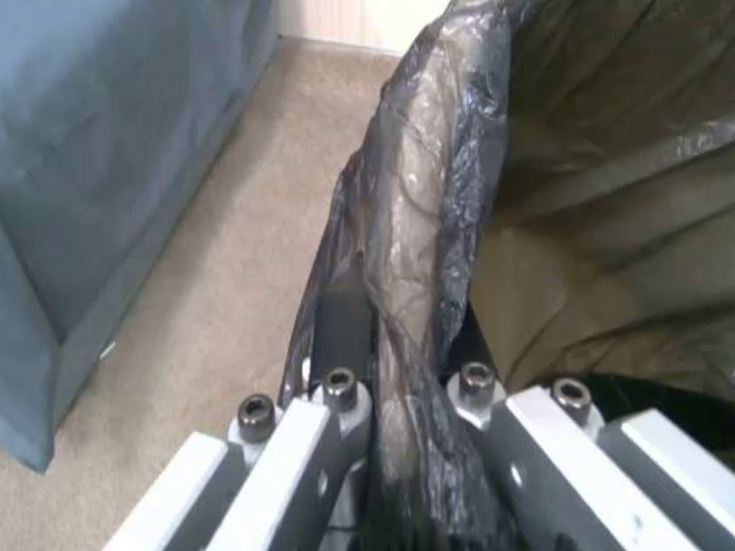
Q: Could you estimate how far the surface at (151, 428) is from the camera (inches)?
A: That's 21.1 in.
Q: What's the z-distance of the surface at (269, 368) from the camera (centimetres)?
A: Roughly 57.5 cm.
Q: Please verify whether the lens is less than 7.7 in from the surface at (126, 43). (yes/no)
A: no
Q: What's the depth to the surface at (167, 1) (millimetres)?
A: It's about 515 mm away.
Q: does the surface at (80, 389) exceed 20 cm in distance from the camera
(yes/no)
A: yes
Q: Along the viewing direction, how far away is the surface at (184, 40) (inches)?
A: Somewhere near 21.8 in.
